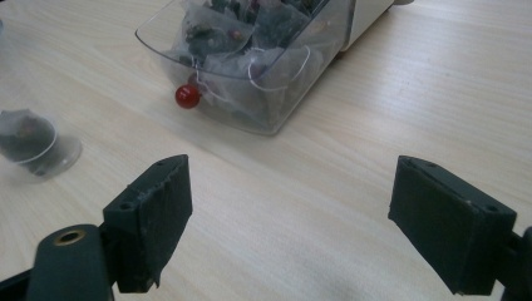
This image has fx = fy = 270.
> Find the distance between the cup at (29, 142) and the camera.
approximately 18 centimetres
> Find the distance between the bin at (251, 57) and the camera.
approximately 18 centimetres
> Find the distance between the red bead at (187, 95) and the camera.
approximately 19 centimetres
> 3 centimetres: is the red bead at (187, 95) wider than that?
no
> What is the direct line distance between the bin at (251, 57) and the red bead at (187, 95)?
approximately 5 centimetres
